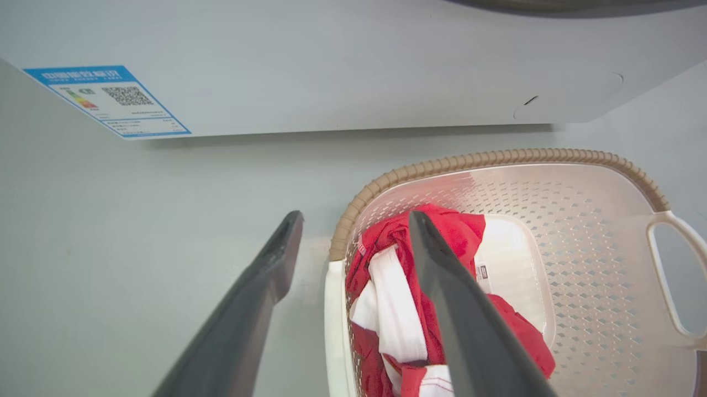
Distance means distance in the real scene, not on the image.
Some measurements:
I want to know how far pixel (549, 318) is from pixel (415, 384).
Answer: The distance separating pixel (549, 318) and pixel (415, 384) is roughly 23.9 cm.
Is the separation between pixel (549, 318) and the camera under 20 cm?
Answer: No.
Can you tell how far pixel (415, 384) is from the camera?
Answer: The depth of pixel (415, 384) is 15.8 cm.
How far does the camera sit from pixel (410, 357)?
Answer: The image puts pixel (410, 357) at a depth of 17.3 cm.
